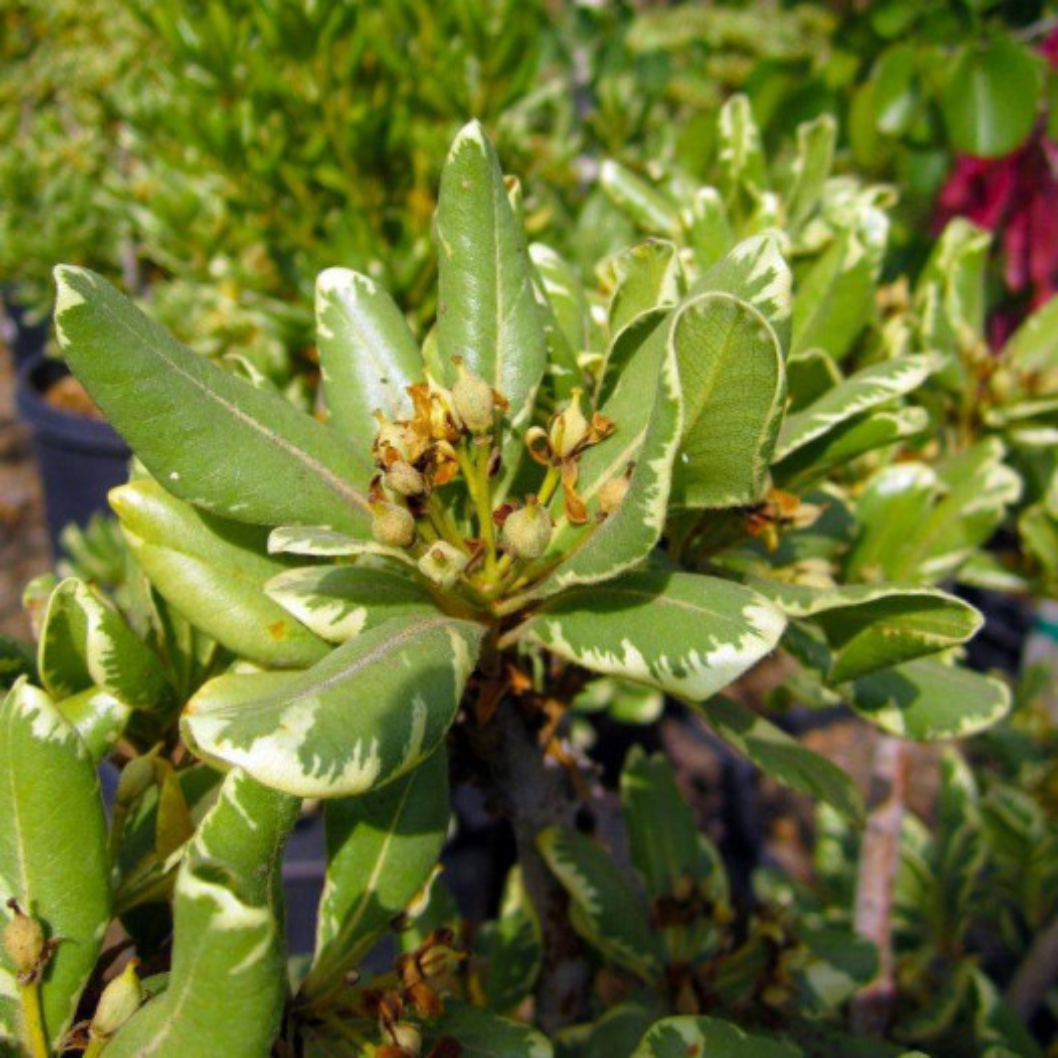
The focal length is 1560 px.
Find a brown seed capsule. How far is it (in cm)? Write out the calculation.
Position in the image: (117, 1002)
Edge pixels: (97, 1036), (135, 960)
Size in pixels = √((135 − 97)² + (1036 − 960)²) = 85 px
Real size ≈ 1.4 cm
Depth = focal length × real size ÷ size in pixels = 1560 × 1.4 ÷ 85 = 25.7 cm
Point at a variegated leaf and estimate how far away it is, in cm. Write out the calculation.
Position in the image: (485, 278)
Edge pixels: (465, 125), (513, 431)
Size in pixels = √((513 − 465)² + (431 − 125)²) = 310 px
Real size ≈ 5.9 cm
Depth = focal length × real size ÷ size in pixels = 1560 × 5.9 ÷ 310 = 29.7 cm
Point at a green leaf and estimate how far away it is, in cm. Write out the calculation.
Position in the image: (204, 419)
Edge pixels: (59, 310), (365, 532)
Size in pixels = √((365 − 59)² + (532 − 310)²) = 378 px
Real size ≈ 6.6 cm
Depth = focal length × real size ÷ size in pixels = 1560 × 6.6 ÷ 378 = 27.2 cm
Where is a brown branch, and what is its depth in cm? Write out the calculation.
Position in the image: (527, 819)
Edge pixels: (511, 702), (572, 1020)
Size in pixels = √((572 − 511)² + (1020 − 702)²) = 324 px
Real size ≈ 7.2 cm
Depth = focal length × real size ÷ size in pixels = 1560 × 7.2 ÷ 324 = 34.7 cm
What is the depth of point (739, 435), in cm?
26.6
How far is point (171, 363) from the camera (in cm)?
26.9
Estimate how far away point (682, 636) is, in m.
0.265
